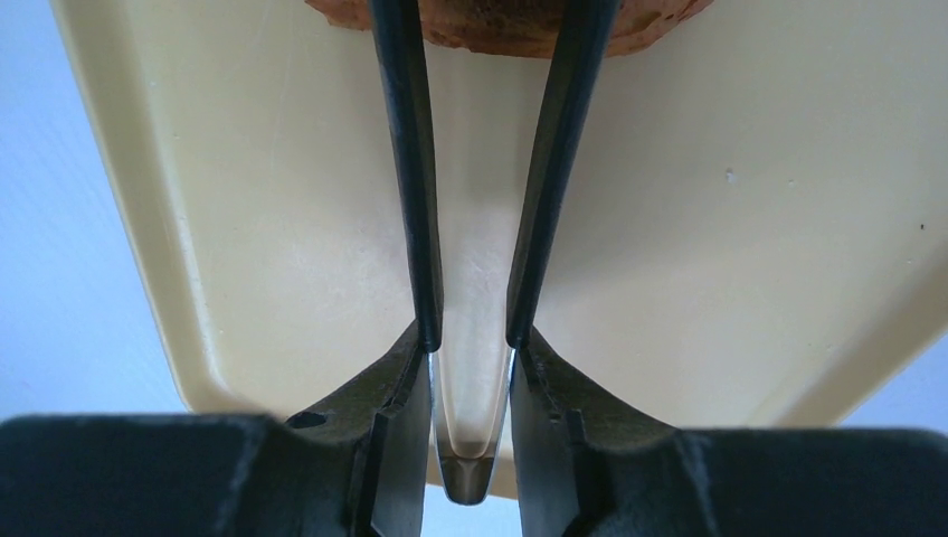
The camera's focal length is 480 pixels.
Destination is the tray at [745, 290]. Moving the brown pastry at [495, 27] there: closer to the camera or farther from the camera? farther
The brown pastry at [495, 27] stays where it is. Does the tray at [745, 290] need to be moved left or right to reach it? left
